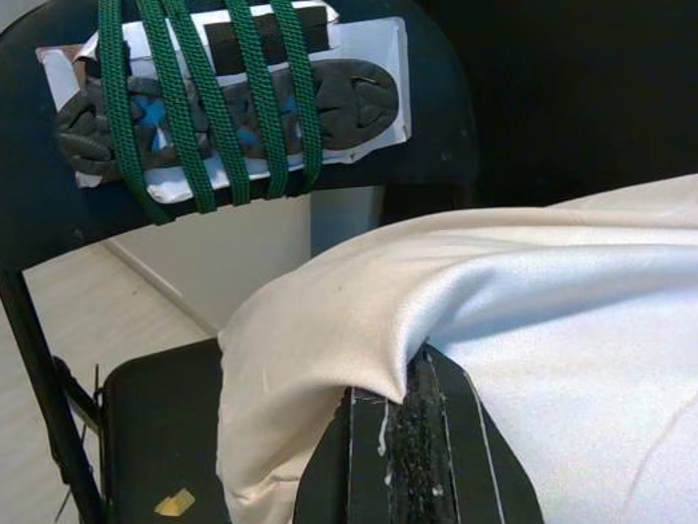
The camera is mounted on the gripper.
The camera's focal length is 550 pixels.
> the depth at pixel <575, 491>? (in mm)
93 millimetres
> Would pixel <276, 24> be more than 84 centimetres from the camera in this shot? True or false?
False
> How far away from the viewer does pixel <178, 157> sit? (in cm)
38.7 centimetres
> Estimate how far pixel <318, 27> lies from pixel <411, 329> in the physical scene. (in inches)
14.4 inches
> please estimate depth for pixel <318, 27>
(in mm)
405 millimetres
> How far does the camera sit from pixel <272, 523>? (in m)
0.117 metres
